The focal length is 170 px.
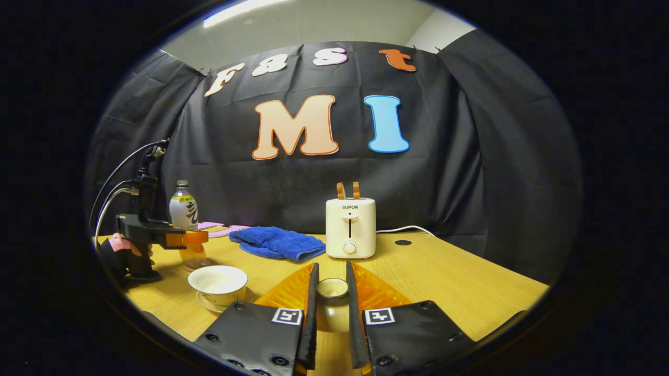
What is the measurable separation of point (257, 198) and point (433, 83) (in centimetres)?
104.2

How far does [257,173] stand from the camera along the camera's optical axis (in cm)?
67.4

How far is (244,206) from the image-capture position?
27.30 inches

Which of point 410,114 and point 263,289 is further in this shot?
point 410,114

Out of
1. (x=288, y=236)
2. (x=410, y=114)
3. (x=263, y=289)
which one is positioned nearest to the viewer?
(x=263, y=289)

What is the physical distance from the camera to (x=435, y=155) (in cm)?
55.6

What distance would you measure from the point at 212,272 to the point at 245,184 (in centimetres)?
59.0

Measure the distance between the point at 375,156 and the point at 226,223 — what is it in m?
0.787

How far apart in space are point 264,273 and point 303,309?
29.5 cm

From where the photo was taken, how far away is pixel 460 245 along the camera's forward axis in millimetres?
500

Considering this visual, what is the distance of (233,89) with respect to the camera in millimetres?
669

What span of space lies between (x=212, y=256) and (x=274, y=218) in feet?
1.214

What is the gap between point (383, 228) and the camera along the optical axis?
0.638m

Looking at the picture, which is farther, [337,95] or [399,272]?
[337,95]

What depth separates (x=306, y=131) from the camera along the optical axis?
646mm

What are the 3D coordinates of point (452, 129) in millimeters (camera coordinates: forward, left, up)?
(524, -492, 297)

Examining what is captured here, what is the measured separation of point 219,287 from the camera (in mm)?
134

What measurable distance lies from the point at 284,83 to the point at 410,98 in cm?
61.3

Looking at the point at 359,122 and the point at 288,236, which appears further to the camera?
the point at 359,122

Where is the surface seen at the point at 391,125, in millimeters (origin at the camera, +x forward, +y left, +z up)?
(599, -230, 305)

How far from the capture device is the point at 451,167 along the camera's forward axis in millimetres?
532

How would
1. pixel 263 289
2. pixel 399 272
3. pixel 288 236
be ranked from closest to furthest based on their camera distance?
pixel 263 289 < pixel 399 272 < pixel 288 236

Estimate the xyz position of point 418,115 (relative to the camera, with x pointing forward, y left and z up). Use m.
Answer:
(0.579, -0.359, 0.372)
